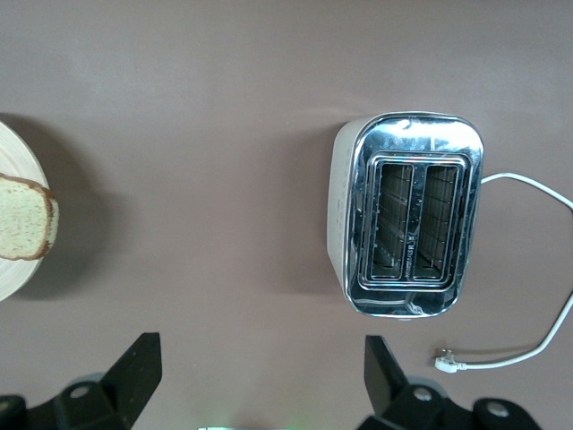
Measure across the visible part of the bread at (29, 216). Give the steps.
Real span ~ 12.3 cm
Edges: (29, 180), (29, 260)
Apparent span = 260 - 180 = 80 px
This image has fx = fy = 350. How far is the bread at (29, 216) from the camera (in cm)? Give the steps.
Distance = focal length * real span / apparent span = 350 * 12.3 / 80 = 53.8 cm
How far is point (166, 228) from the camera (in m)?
0.581
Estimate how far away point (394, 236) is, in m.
0.436
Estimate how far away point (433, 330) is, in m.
0.640
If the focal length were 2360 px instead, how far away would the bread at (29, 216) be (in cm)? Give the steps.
Distance = focal length * real span / apparent span = 2360 * 12.3 / 80 = 362.9 cm
